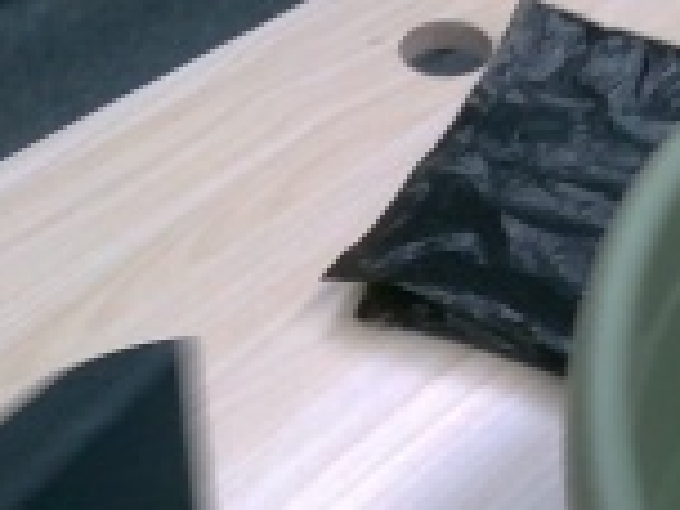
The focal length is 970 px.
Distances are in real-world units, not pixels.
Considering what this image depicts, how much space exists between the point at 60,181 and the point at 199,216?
70 millimetres

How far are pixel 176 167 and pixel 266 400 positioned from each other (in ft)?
0.469

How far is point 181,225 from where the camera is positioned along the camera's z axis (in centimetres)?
45.3

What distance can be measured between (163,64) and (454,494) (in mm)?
1391

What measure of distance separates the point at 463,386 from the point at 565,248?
85 millimetres

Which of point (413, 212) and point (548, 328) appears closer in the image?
point (548, 328)

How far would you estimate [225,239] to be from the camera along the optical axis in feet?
1.459

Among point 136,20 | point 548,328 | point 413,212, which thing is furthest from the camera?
point 136,20

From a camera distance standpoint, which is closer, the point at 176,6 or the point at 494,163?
the point at 494,163

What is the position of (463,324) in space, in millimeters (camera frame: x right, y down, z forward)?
(51, 28, 395)

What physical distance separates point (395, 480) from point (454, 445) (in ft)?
0.083

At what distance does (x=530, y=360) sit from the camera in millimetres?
380

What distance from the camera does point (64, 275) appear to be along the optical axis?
440 millimetres

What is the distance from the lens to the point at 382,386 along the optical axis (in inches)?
14.98

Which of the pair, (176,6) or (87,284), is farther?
(176,6)

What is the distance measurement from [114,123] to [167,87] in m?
0.034

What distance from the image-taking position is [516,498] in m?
0.341

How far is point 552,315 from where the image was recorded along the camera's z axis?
1.263ft

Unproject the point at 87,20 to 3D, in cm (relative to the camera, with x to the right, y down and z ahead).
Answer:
(-40.1, -38.4, 175.4)

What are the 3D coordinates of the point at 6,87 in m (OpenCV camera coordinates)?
(-0.494, -0.253, 1.648)

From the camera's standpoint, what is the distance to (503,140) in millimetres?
468

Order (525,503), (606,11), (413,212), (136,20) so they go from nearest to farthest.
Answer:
1. (525,503)
2. (413,212)
3. (606,11)
4. (136,20)

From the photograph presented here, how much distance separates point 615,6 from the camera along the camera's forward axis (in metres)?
0.536
